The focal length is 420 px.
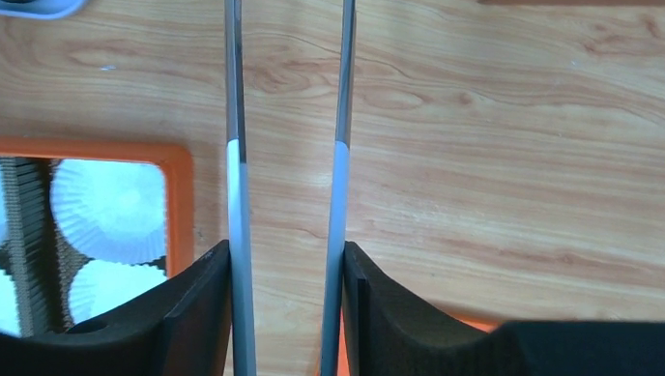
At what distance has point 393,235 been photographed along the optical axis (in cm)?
33.3

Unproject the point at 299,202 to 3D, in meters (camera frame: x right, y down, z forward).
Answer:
(-0.026, 0.011, 0.320)

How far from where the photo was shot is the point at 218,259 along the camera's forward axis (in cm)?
11.6

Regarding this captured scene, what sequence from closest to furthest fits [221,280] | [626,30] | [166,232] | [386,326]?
[386,326] < [221,280] < [166,232] < [626,30]

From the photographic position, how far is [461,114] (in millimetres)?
316

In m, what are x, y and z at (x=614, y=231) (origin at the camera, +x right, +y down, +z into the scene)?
(0.228, 0.035, 0.350)

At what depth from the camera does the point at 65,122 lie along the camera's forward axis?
290 mm

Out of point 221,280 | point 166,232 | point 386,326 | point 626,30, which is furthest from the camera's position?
point 626,30

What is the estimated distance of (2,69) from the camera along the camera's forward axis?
27.8cm

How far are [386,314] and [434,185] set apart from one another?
0.846 ft

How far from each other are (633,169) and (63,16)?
0.438 metres

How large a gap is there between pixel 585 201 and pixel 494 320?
0.397 ft

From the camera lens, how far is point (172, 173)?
25.4 cm

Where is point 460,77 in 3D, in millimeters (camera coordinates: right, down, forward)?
(93, -80, 310)

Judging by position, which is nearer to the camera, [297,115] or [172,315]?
[172,315]

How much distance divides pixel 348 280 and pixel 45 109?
286mm

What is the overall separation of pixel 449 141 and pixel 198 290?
26.3 centimetres

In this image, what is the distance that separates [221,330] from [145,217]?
0.729 feet

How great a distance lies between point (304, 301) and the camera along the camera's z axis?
0.339m

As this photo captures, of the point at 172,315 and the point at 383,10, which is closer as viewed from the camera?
the point at 172,315

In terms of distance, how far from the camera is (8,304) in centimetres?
29.9

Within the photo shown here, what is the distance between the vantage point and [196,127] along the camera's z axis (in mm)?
300
